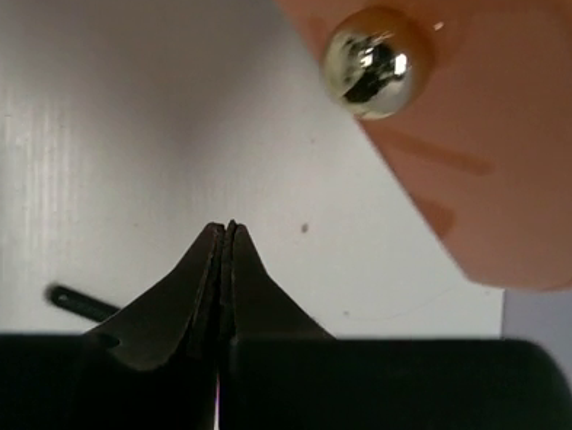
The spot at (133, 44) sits 28.4cm from the camera.
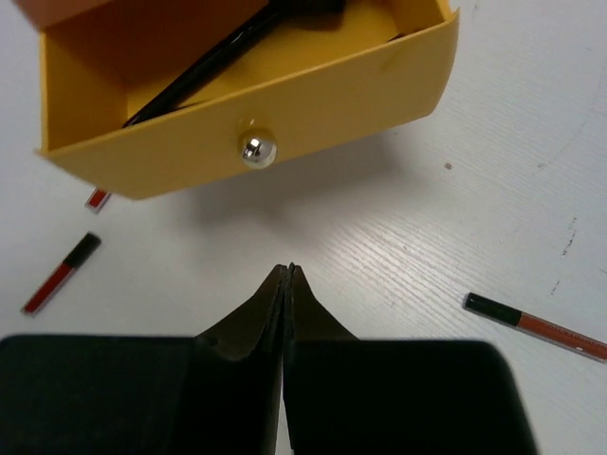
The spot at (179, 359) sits 3.3cm from the camera.
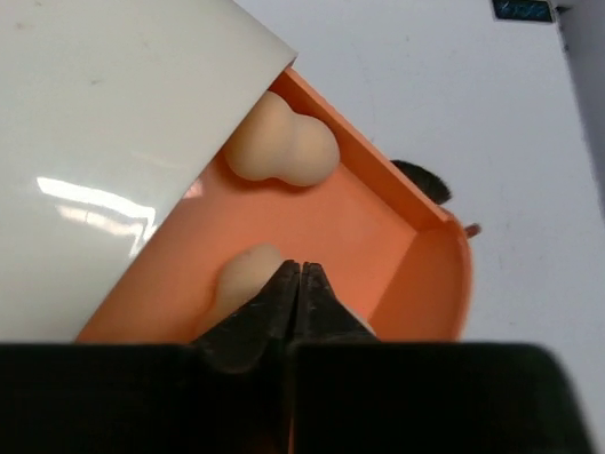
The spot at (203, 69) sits 14.5cm from the camera.
